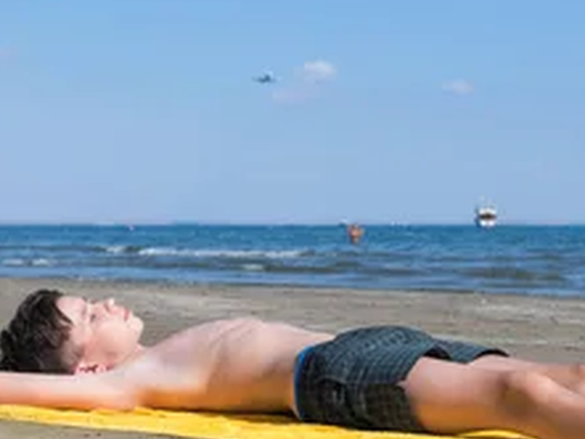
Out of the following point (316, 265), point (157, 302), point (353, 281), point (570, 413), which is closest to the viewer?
point (570, 413)

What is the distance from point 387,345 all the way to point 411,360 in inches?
5.3

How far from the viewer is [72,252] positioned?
167ft

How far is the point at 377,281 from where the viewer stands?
85.6 ft

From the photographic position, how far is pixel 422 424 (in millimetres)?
5687

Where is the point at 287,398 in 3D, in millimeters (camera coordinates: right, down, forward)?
(-21, 725, 6014)

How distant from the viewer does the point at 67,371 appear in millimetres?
6293

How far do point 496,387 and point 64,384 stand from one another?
6.01 ft

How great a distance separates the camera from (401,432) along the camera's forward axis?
5717 millimetres

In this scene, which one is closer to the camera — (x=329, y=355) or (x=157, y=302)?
(x=329, y=355)

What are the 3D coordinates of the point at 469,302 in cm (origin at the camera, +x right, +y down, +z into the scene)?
(222, 104, 1850)

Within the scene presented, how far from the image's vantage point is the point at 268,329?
6.13 m

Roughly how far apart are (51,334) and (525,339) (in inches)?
274

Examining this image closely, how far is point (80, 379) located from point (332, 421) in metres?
1.08

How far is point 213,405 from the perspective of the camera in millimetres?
6225

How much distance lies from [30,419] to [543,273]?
914 inches

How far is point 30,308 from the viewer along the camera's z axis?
6.15 metres

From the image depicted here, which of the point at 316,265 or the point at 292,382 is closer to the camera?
the point at 292,382

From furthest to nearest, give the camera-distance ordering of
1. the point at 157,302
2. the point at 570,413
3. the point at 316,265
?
the point at 316,265, the point at 157,302, the point at 570,413

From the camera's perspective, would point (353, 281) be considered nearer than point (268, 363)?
No

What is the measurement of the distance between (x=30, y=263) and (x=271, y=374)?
110 ft

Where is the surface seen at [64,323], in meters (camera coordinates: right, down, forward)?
(-0.93, 0.43, 6.13)

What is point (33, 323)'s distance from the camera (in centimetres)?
617
